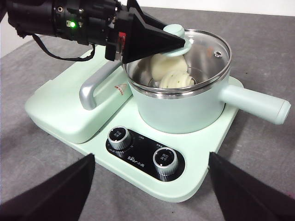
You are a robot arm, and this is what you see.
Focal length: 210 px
Q1. Left or right of the claw is the ridged bun at <175, 80>?
A: right
B: left
A1. A

Q2. Is the smooth bun at <160, 64> inside 8 inches of the manipulator's finger tips?
A: No
B: Yes
A2. A

Q3. Would a 20 inches advance of the TCP along its approach vector fall short of the ridged bun at <175, 80>?
A: No
B: Yes
A3. A

